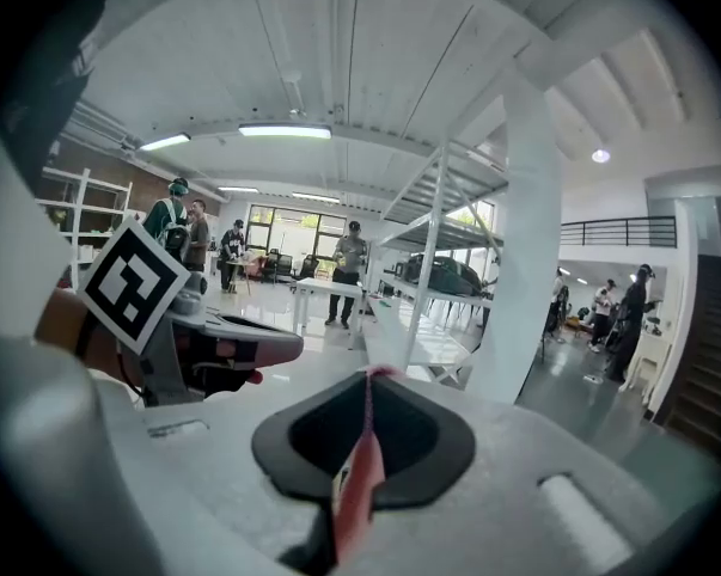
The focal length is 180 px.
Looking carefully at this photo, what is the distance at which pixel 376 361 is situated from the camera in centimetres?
175.6

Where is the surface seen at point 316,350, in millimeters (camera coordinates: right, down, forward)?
(-548, 774, 2148)

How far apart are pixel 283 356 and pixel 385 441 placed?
0.396 ft

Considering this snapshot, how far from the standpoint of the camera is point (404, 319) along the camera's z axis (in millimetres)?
1798

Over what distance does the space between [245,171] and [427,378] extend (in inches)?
207.89

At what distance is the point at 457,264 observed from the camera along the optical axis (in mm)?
1025

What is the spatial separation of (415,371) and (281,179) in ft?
14.906

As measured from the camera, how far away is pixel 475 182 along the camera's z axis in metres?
1.063

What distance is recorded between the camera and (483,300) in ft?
3.184

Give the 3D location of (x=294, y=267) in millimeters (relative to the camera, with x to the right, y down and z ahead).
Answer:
(-1959, -613, 5204)

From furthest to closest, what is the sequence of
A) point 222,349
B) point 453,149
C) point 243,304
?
point 243,304
point 453,149
point 222,349

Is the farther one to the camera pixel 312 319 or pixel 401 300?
pixel 312 319

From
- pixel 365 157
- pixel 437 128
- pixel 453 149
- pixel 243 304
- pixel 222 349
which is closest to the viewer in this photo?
pixel 222 349

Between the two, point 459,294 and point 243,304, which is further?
point 243,304

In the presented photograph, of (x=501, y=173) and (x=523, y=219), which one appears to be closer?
(x=523, y=219)

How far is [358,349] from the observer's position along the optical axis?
2.326 meters

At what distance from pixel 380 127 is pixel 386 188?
6.237 ft

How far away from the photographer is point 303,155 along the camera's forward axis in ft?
9.195

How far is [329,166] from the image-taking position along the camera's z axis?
3.129 m

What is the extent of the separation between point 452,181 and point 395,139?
182.1cm

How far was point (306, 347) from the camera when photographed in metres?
2.182

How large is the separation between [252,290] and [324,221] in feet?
8.866

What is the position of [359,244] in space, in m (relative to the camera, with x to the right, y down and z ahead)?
(-0.022, -0.673, 2.731)
